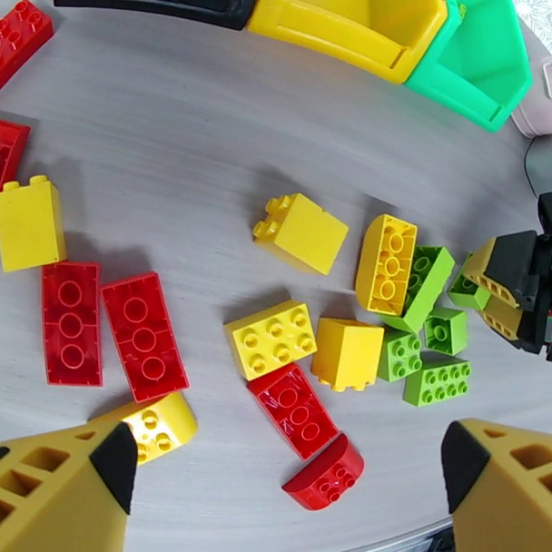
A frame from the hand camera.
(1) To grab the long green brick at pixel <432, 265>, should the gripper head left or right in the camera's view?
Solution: right
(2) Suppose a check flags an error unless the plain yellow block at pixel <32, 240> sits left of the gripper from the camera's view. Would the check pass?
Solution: yes
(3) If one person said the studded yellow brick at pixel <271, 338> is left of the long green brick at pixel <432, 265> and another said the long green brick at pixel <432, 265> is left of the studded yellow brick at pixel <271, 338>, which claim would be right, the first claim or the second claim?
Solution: the first claim
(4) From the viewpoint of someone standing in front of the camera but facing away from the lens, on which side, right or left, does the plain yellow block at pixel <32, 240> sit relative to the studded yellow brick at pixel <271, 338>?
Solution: left
